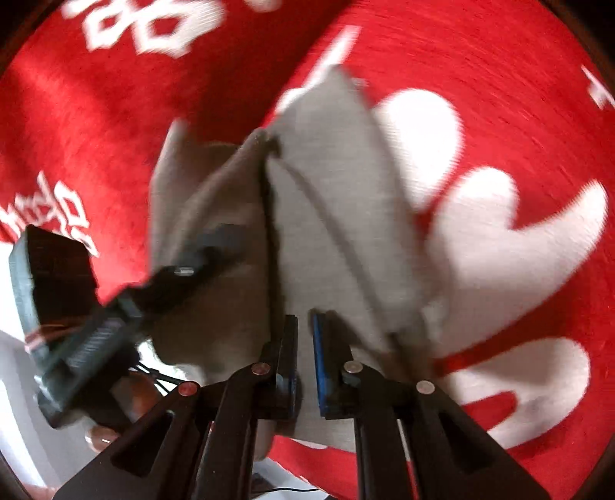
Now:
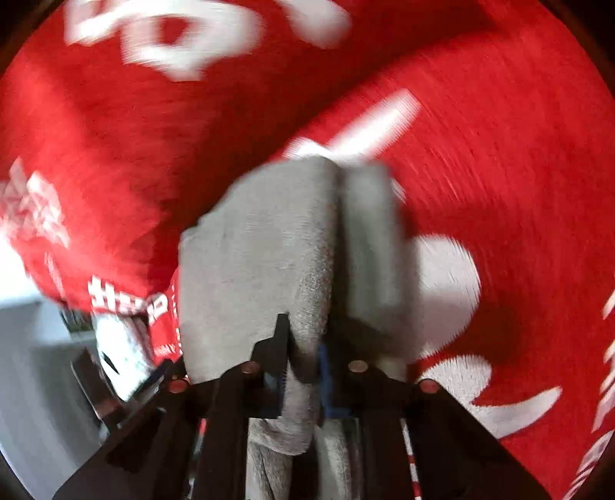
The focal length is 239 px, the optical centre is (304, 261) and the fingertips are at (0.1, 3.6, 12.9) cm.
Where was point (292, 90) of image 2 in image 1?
[266, 49]
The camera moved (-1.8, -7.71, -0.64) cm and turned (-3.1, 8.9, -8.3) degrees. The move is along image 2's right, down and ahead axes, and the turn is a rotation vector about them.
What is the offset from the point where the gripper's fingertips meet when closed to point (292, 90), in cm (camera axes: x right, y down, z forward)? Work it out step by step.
In image 1: (266, 49)
Lens distortion: too large to triangulate
Depth by eye ≈ 13.0 cm
Right of the camera ≈ -0.8 cm
Down from the camera ≈ -11.5 cm
From the fingertips = (right, down, depth) - fingertips = (-0.8, -11.5, 13.0) - (0.1, 3.6, 12.9) = (-0.9, -15.1, 0.1) cm
Between the fingers? no
